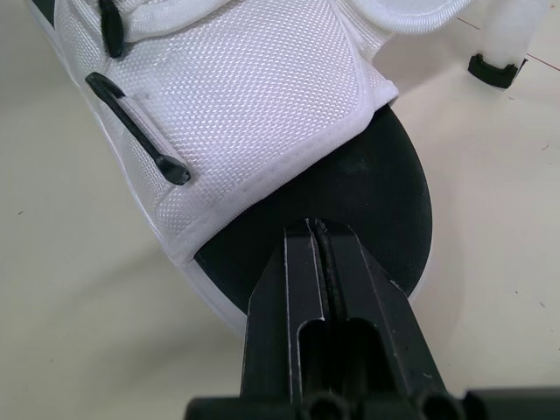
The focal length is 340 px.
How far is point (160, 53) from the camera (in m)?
0.093
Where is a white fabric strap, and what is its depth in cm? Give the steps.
Location: (512, 21)
Edge pixels: (486, 16), (530, 37)
Size in the image = sqrt((530 - 486)^2 + (37 - 16)^2) = 49 px
True size: about 2.3 cm
Distance = focal length * true size / size in the image = 340 * 2.3 / 49 = 16.0 cm
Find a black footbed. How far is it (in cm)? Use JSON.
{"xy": [368, 187], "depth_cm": 10.6}
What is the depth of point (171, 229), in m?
0.091
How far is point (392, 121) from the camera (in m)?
0.118
